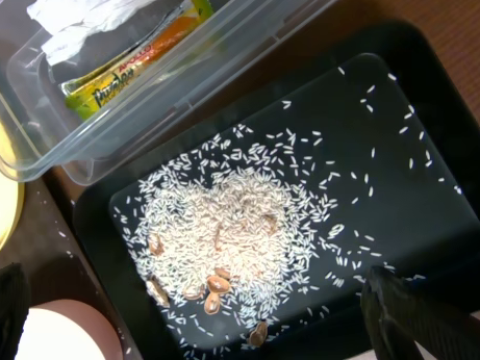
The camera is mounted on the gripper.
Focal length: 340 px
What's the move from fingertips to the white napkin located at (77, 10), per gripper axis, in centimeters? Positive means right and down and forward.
(-9.0, -7.6, +21.6)
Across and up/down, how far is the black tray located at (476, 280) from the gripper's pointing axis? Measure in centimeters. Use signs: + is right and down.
(+19.3, +9.1)
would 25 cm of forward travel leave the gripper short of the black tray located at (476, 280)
no
